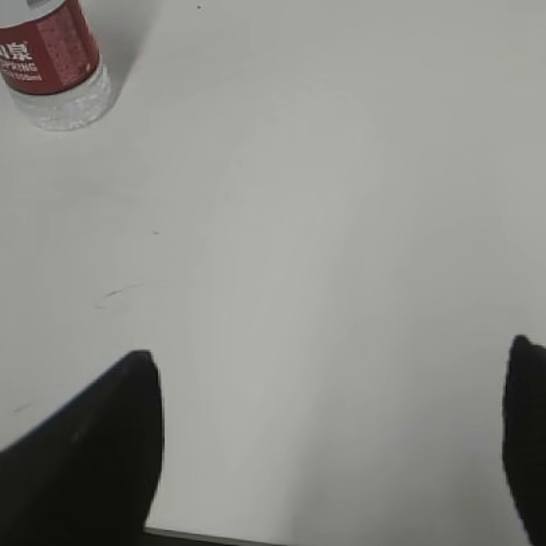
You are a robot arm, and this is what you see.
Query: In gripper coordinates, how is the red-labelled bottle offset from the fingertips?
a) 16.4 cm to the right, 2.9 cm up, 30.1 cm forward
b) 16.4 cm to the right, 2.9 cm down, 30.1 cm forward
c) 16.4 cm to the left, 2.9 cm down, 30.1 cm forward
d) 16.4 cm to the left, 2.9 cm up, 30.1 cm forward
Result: d)
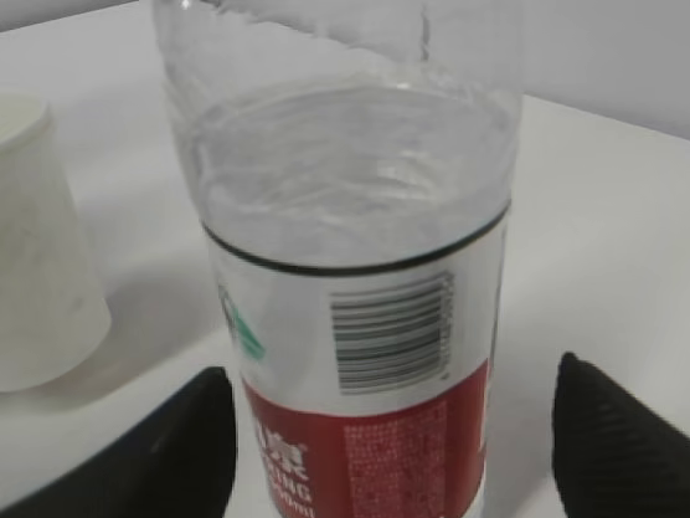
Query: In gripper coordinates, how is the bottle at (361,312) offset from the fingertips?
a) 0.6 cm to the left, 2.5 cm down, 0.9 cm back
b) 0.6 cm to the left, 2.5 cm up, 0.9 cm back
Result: b)
